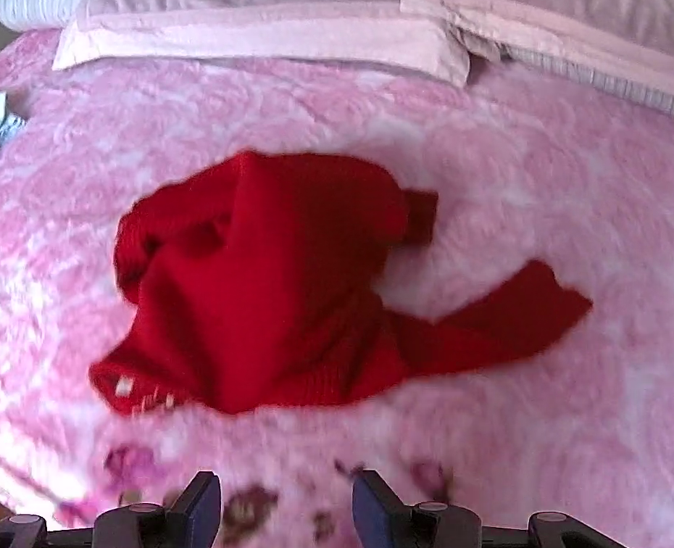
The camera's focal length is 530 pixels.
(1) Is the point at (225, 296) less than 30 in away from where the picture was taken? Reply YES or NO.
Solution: YES
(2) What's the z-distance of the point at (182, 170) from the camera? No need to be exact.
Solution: 28 in
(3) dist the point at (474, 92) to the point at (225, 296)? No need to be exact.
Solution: 21 in
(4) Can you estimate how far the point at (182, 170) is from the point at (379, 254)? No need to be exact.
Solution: 13 in
